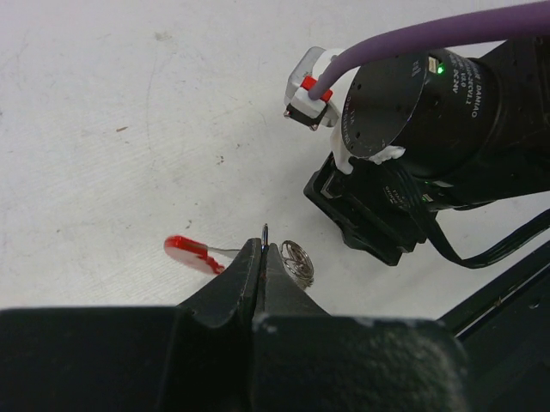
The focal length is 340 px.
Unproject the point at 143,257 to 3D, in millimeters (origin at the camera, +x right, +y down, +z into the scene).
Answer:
(-129, 48, 335)

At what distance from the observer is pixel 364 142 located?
169 millimetres

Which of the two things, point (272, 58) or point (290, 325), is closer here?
point (290, 325)

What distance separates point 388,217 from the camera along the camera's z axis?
0.836 ft

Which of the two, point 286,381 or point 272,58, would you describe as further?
point 272,58

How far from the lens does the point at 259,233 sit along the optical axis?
1.174 ft

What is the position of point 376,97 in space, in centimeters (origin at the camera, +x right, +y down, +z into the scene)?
(5.0, -5.4, 16.3)

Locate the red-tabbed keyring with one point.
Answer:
[190, 251]

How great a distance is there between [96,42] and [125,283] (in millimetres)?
282

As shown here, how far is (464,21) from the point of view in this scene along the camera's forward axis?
108 mm

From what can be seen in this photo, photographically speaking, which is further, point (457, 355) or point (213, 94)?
point (213, 94)

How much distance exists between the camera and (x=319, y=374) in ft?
0.10

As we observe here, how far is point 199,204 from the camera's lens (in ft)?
1.17

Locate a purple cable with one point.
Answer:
(430,34)

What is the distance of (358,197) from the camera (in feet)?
0.82

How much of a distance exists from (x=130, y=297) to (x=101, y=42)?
0.968ft

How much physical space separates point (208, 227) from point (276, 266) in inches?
9.90

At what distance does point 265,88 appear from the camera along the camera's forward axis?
40.6 cm

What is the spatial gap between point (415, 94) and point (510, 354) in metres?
0.36
